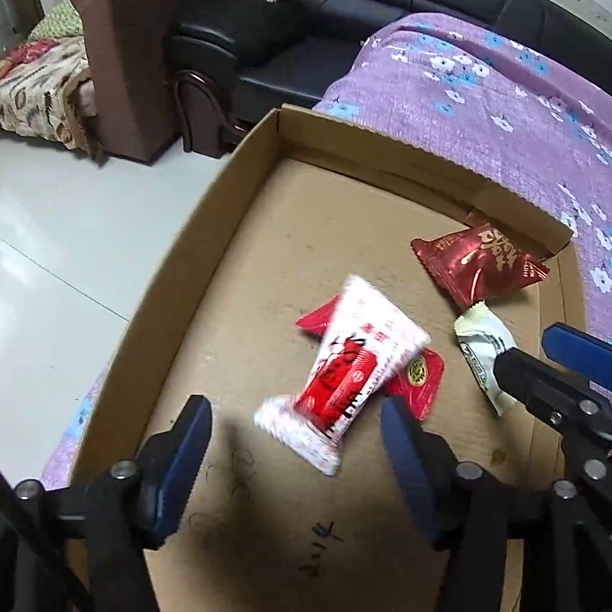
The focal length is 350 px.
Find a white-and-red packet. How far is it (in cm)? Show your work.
Pixel: (369, 341)
Edges: (290, 447), (392, 304)
Size in the image = √((392 − 290)² + (447 − 304)²) = 176 px
Physical size ≈ 6.8 cm
Depth = focal length × physical size / size in the image = 350 × 6.8 / 176 = 13.5 cm
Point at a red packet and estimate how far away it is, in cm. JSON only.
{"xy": [476, 265], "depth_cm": 15.4}
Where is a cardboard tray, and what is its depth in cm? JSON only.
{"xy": [315, 201], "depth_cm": 18.9}
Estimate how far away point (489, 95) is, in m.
0.272
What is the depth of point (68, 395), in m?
0.872
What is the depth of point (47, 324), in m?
0.950
